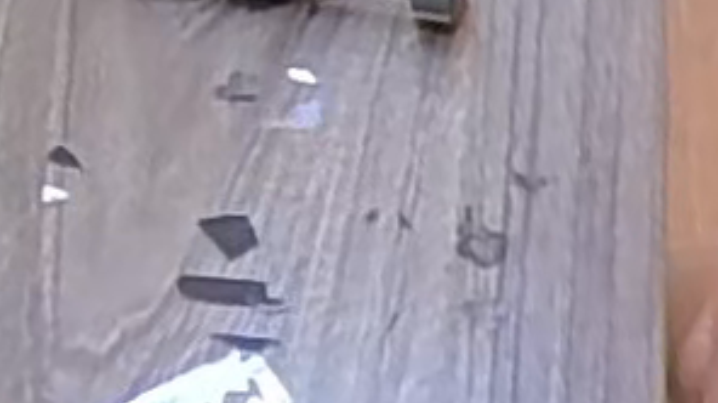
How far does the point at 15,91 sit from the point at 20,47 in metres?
0.013

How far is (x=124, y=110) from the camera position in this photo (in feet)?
1.100

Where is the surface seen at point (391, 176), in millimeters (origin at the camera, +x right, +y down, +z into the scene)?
(6, -5, 316)

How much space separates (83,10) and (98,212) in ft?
0.186

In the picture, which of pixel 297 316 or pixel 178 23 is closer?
pixel 297 316

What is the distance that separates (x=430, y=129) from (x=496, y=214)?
0.080 ft

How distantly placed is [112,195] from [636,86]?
108 mm

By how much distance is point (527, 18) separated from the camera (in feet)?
1.105

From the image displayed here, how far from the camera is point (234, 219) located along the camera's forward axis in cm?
31.4

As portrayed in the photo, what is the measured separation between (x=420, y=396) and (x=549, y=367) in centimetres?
2.4

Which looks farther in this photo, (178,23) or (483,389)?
(178,23)

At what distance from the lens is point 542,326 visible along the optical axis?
0.294 meters

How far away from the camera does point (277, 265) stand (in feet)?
1.009

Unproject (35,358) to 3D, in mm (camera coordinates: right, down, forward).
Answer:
(-61, 29, 301)

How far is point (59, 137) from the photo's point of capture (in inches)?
13.03

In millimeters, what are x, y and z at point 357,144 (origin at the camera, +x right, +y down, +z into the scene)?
(0, -12, 322)

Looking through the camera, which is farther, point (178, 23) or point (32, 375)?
point (178, 23)

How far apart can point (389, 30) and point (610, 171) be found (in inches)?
2.37

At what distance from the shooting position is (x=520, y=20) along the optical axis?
0.337 m

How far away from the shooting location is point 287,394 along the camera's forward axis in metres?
0.291

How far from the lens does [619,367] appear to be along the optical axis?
0.288 meters
